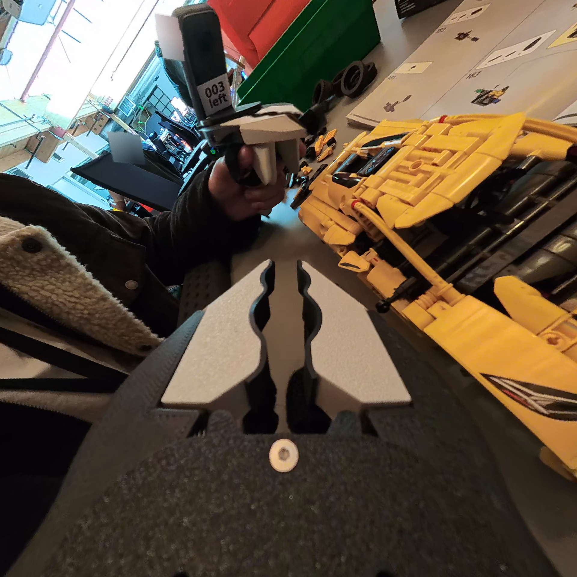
Along the camera's viewing axis, the spot at pixel <104, 177> is 96.7 centimeters out.
The 3D distance between the spot at pixel <349, 184> and the spot at pixel <267, 317> comes to 11.6 centimeters.
As far as I can tell, the spot at pixel <380, 305> is 12.5 centimeters from the camera.
